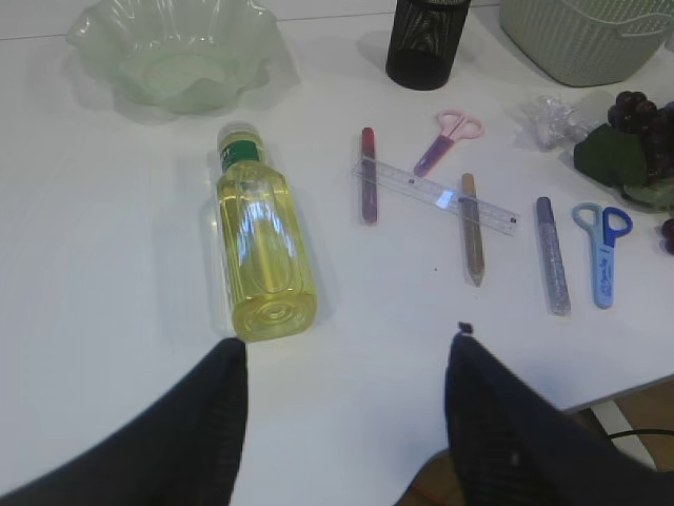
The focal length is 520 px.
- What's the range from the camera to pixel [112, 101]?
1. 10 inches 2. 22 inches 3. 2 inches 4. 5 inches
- 2
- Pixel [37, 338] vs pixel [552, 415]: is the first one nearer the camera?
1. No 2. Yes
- 1
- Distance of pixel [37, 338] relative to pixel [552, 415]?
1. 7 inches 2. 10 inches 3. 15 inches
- 3
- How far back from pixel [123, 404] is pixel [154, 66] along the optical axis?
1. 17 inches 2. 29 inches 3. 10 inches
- 3
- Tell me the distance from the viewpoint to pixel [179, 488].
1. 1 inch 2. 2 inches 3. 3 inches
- 3
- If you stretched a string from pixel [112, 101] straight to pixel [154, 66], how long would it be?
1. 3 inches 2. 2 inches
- 1
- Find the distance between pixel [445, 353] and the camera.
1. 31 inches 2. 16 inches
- 2
